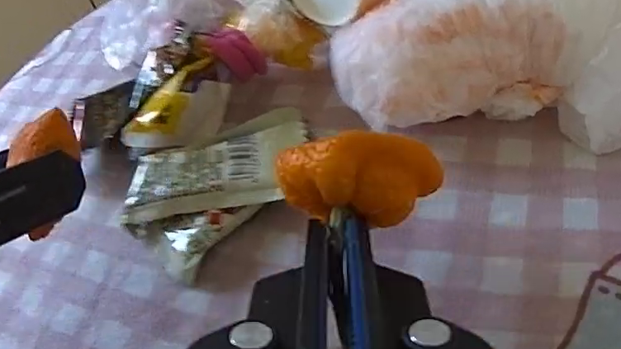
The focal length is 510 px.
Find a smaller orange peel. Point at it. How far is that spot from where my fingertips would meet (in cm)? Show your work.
Where the fingertips would meet: at (333, 246), depth: about 12.9 cm
Smaller orange peel: at (362, 178), depth: about 11.4 cm
Forward = object depth - fingertip depth = 11.4 - 12.9 = -1.5 cm
Right of the fingertips: about 0.6 cm
Down from the fingertips: about -2.0 cm
Distance = sqrt(forward^2 + right^2 + down^2) = sqrt((-1.5)^2 + 0.6^2 + (-2.0)^2) = 2.6 cm
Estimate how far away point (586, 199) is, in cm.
15.3
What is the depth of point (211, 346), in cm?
7.3
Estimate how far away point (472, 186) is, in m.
0.169
